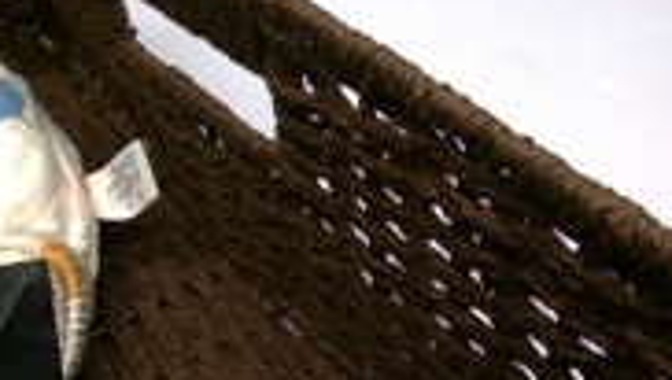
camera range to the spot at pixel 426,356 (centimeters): 19.6
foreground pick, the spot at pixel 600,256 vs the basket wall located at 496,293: spot at pixel 600,256
